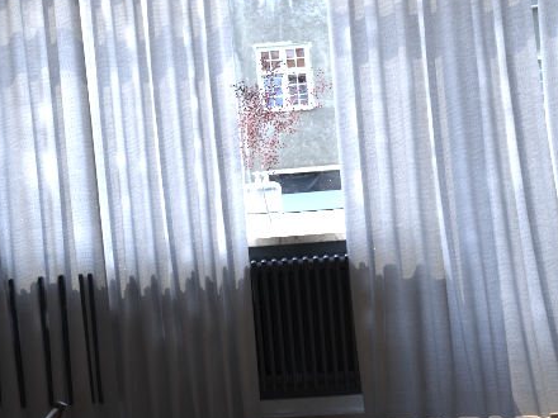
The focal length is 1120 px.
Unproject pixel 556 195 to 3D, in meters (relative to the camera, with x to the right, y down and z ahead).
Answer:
(1.18, -0.06, 4.92)

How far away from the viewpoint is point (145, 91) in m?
4.90

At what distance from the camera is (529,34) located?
486 centimetres

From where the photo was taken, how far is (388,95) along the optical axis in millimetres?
4879

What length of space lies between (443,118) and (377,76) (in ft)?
1.10

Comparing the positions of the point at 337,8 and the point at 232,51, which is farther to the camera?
the point at 232,51

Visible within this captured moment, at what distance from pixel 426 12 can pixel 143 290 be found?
5.68 ft

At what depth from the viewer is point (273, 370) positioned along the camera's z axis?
508cm

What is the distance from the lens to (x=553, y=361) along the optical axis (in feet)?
16.4

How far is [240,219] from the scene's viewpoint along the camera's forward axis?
197 inches

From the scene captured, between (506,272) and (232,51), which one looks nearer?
(506,272)

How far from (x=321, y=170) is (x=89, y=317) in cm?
128

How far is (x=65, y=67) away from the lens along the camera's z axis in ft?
16.3

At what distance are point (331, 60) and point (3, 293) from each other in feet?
5.95

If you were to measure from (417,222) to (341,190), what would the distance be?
1.69ft

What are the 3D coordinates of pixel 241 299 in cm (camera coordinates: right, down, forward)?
(-17, 40, 500)

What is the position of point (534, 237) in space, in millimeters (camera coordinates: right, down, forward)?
(1077, 117, 4889)

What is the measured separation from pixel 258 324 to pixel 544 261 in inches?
49.6

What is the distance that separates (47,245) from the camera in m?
5.03

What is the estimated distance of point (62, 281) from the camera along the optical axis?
5.07m
